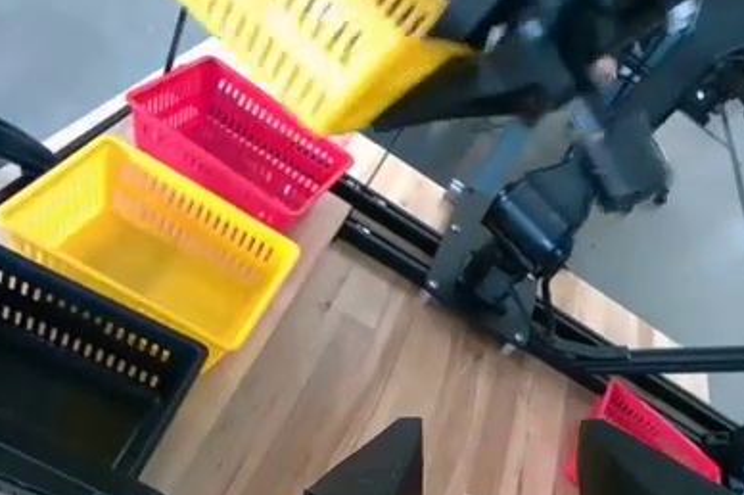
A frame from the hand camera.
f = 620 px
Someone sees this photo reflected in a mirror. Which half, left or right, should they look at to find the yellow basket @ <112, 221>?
right
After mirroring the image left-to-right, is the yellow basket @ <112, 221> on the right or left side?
right
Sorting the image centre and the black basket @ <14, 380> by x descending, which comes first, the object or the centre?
the centre
